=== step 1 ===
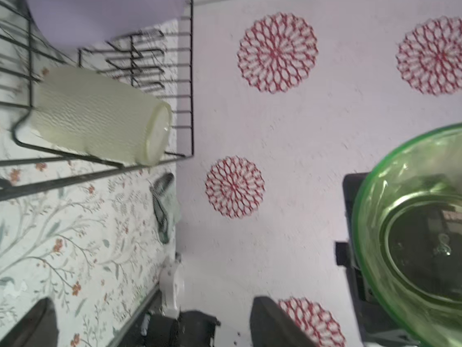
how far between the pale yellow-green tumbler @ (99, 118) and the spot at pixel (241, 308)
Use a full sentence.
The straight-line distance between the pale yellow-green tumbler @ (99, 118) and the spot at pixel (241, 308) is 31.4 inches.

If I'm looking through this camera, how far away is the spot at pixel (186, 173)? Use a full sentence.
Along the camera's viewing axis, the spot at pixel (186, 173) is 34.2 inches out.

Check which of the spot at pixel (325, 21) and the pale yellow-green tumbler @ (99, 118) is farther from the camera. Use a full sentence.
In this photo, of the spot at pixel (325, 21) and the pale yellow-green tumbler @ (99, 118), the more distant one is the spot at pixel (325, 21).

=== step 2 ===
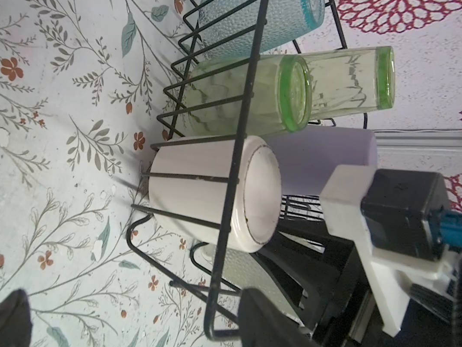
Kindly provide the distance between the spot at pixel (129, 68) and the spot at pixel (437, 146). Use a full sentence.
A straight line from the spot at pixel (129, 68) to the spot at pixel (437, 146) would be 34.1 inches long.

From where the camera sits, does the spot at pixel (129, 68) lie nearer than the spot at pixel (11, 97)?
no

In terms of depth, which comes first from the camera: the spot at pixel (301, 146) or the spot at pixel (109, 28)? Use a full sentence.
In the comparison between the spot at pixel (301, 146) and the spot at pixel (109, 28), the closer to the camera is the spot at pixel (109, 28).

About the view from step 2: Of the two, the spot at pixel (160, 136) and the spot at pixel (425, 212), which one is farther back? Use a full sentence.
Between the spot at pixel (160, 136) and the spot at pixel (425, 212), the one lying at greater depth is the spot at pixel (160, 136).

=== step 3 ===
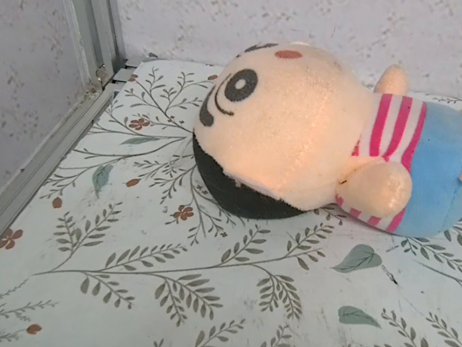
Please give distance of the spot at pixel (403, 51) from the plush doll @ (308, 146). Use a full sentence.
The direct distance between the spot at pixel (403, 51) and the plush doll @ (308, 146) works out to 10.3 inches.

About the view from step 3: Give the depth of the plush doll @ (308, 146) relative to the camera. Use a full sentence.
The plush doll @ (308, 146) appears at a camera distance of 8.9 inches.

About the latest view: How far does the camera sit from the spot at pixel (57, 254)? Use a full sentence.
The photo places the spot at pixel (57, 254) at a depth of 10.7 inches.

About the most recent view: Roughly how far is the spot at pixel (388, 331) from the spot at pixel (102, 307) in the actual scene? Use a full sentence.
From the spot at pixel (388, 331) to the spot at pixel (102, 307) it is 6.1 inches.

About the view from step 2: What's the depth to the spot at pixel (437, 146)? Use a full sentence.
The spot at pixel (437, 146) sits 35.4 inches from the camera.

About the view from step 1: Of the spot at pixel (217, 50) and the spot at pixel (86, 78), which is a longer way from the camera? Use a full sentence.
Given the spot at pixel (217, 50) and the spot at pixel (86, 78), the farther one from the lens is the spot at pixel (217, 50).

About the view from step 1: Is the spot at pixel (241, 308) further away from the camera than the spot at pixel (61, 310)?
yes

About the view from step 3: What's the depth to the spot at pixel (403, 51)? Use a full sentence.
From the lens, the spot at pixel (403, 51) is about 16.8 inches away.

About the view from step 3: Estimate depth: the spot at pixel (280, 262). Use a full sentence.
The distance from the camera to the spot at pixel (280, 262) is 10.3 inches.

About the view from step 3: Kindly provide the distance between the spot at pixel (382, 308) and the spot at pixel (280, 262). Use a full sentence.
A string stretched from the spot at pixel (382, 308) to the spot at pixel (280, 262) would measure 2.5 inches.

